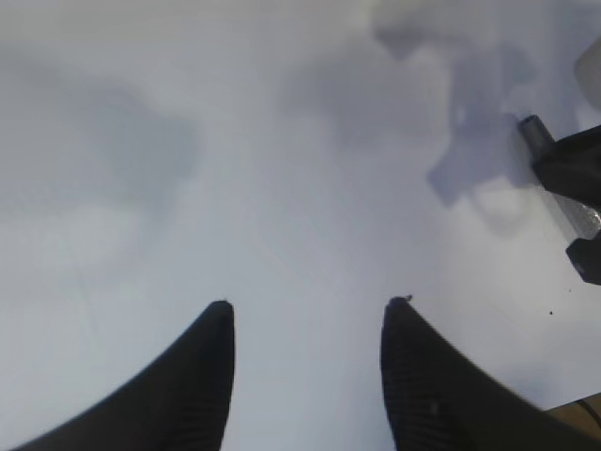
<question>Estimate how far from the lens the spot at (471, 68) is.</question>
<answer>About 0.279 m.</answer>
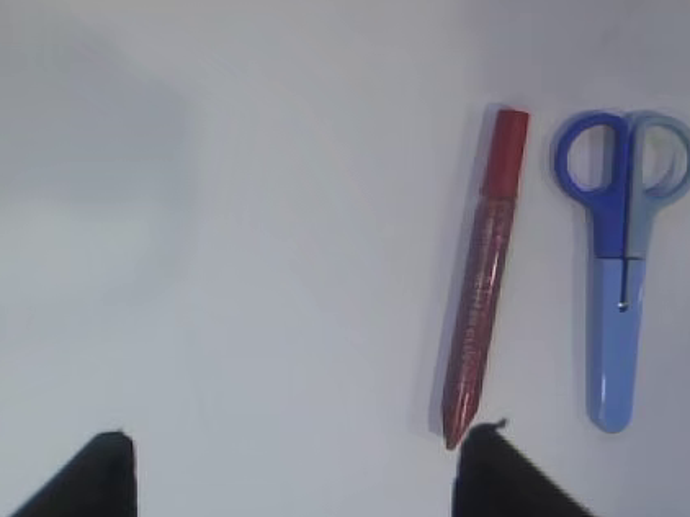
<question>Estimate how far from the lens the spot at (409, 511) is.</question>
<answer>About 0.323 m.</answer>
